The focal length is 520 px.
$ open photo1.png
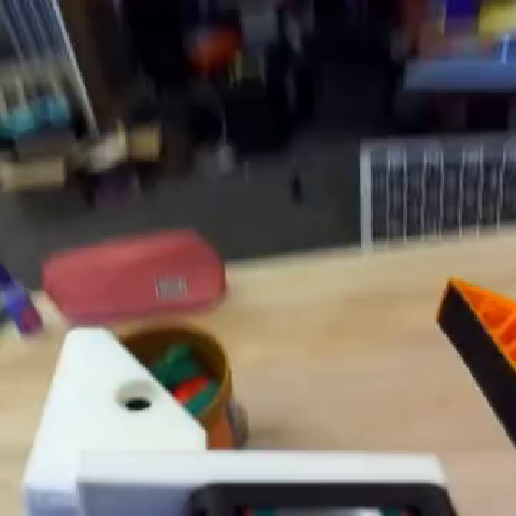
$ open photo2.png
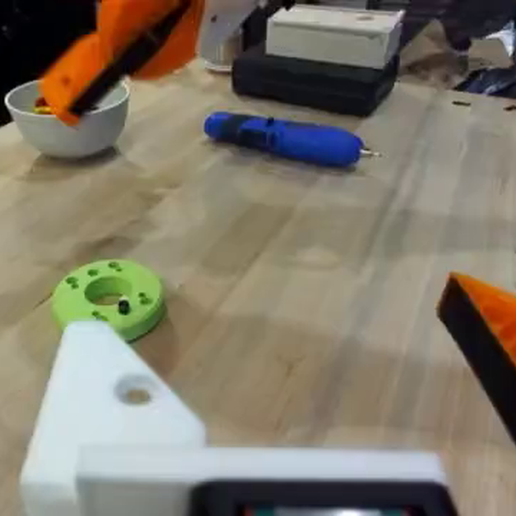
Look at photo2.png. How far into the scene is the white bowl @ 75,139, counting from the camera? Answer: roughly 613 millimeters
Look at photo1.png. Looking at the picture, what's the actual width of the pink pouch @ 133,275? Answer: roughly 105 millimeters
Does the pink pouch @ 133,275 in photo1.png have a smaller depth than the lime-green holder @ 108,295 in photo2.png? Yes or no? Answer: no
